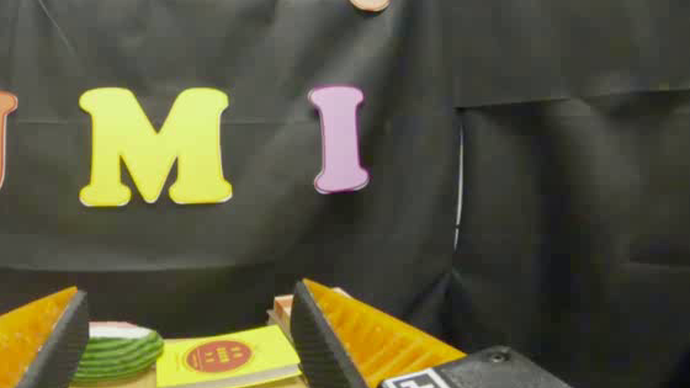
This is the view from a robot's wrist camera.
Please report the distance between the lens and the point at (x=415, y=86).

1.15 meters

What's the z-distance of the point at (x=521, y=113) from the camera?

1.04 meters

Please verify whether the lens is less than 2 meters from the point at (x=477, y=37). Reply YES or NO.

YES

Distance to the point at (x=520, y=208) exceeds distance to the point at (x=219, y=120) by how much?

0.19 meters

What's the camera's distance to the point at (x=520, y=192)?

1.08 meters

Find the depth of the point at (x=171, y=8).

0.79 meters

how far is the point at (x=521, y=113) from the point at (x=171, y=8) in real life

1.00 meters

what is distance between the point at (x=415, y=86) and the point at (x=520, y=208)

0.52 meters

